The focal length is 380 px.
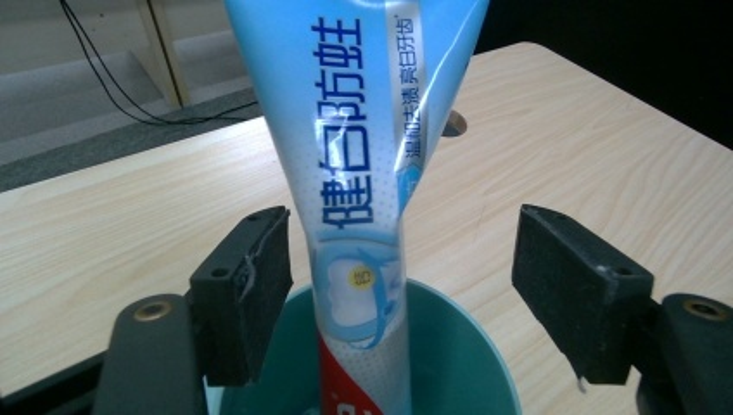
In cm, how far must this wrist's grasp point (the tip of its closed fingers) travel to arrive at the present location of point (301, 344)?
6.4

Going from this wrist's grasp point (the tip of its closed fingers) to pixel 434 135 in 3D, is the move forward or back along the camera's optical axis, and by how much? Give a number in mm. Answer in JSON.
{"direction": "back", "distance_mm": 27}

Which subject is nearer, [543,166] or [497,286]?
[497,286]

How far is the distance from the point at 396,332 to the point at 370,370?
1.1 centimetres

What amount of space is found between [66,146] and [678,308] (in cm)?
151.7

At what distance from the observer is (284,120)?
0.079 m

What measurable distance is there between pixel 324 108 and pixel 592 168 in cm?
34.9

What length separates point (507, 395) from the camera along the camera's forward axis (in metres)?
0.114

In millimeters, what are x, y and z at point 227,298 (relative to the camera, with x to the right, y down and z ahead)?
(-25, 16, 67)

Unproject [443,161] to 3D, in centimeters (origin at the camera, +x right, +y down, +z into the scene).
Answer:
(6.8, -4.1, 33.4)

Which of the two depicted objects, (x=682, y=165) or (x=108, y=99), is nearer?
(x=682, y=165)

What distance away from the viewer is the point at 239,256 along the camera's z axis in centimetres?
7.3

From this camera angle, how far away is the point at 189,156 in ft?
1.000

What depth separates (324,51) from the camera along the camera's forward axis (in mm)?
76

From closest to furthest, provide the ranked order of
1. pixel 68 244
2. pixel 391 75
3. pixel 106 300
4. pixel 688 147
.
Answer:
pixel 391 75
pixel 106 300
pixel 68 244
pixel 688 147

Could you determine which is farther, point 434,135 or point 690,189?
point 690,189

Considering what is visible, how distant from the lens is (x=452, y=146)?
0.348m

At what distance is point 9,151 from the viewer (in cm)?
113.2

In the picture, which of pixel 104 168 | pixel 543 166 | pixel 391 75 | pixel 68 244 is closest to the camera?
pixel 391 75

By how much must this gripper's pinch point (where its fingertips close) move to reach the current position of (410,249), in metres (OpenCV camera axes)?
(0.022, 0.023, 0.155)

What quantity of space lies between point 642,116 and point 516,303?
0.316 meters

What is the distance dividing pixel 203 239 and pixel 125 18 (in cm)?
118.0

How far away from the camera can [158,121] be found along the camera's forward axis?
1313mm

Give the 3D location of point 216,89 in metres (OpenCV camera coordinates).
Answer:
(-0.593, -0.470, 1.479)

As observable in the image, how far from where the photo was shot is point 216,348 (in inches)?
2.73

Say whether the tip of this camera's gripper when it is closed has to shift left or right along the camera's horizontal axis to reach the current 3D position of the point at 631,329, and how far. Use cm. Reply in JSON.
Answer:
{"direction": "right", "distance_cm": 3.9}

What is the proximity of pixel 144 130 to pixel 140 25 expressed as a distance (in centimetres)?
33.5
